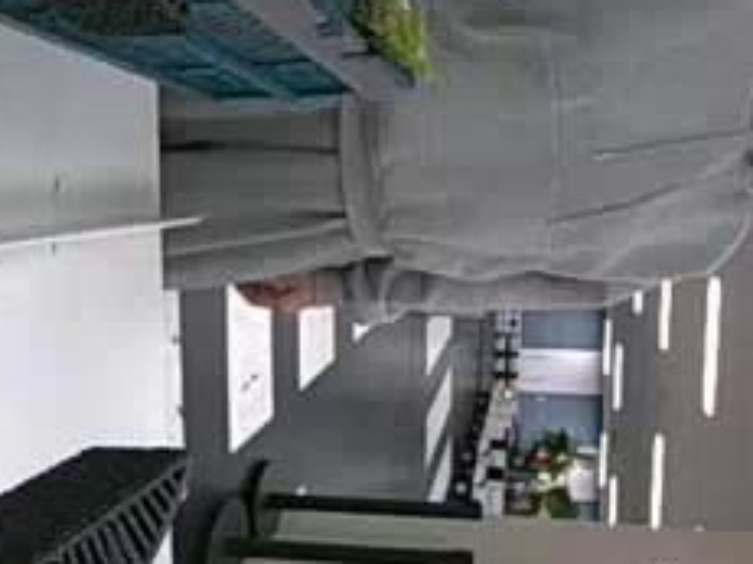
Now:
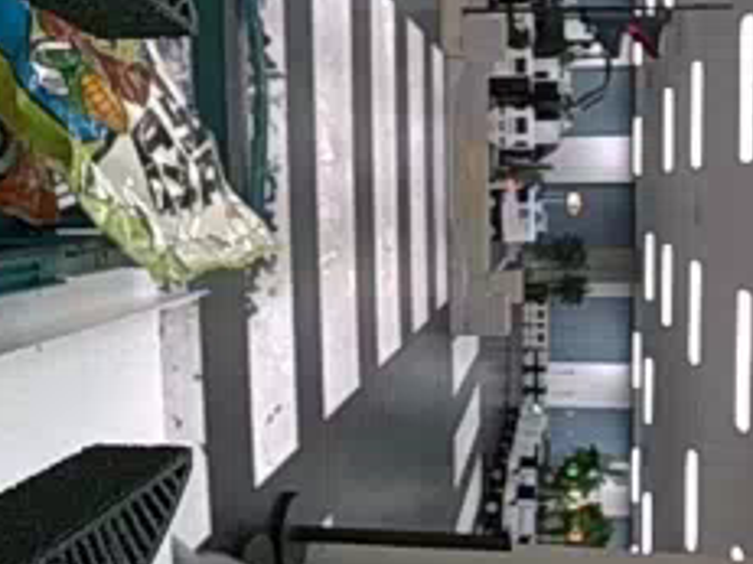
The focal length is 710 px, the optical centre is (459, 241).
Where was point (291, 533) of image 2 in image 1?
[265, 501]
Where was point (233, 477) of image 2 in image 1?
[207, 442]
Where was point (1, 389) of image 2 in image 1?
[21, 282]
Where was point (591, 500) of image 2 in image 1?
[559, 483]
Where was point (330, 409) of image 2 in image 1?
[305, 380]
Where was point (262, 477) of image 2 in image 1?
[237, 443]
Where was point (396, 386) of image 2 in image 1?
[370, 362]
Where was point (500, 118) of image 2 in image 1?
hidden
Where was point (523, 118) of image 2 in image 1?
hidden
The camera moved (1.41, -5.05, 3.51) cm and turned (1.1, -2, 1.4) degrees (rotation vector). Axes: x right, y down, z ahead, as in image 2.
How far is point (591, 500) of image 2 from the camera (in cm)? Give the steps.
Same point in image 1: (559, 483)
Lens distortion: small
With the camera's turn undone = (559, 483) rotated by (-1.1, 2, -1.4) degrees = (591, 497)
Shift in y = 497 − 500 = -3 px, too small to triangulate
Estimated depth ≈ 1042.6 cm
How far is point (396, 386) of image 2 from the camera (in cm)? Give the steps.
Same point in image 1: (370, 362)
Lens distortion: small
With the camera's turn undone = (370, 362) rotated by (-1.1, 2, -1.4) degrees = (398, 377)
Shift in y = 377 − 386 = -9 px, too small to triangulate
Estimated depth ≈ 459.0 cm
